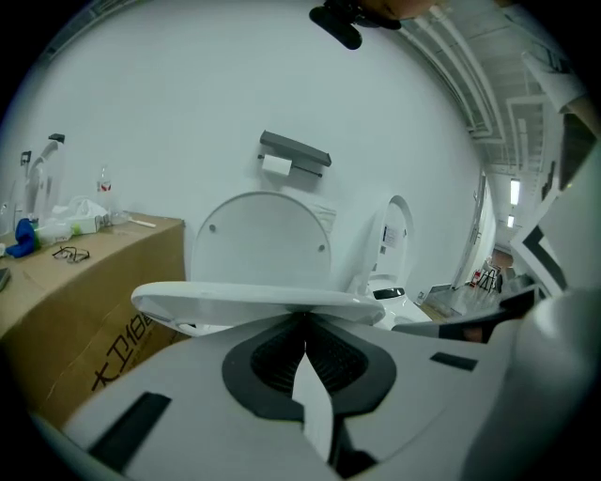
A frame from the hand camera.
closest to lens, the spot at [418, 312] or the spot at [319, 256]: The spot at [319, 256].
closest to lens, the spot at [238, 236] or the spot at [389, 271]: The spot at [238, 236].
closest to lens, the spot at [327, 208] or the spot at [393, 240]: The spot at [327, 208].
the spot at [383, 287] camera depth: 661 mm.
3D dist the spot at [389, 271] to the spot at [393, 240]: 173 mm.
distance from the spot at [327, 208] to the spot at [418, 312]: 812 mm.
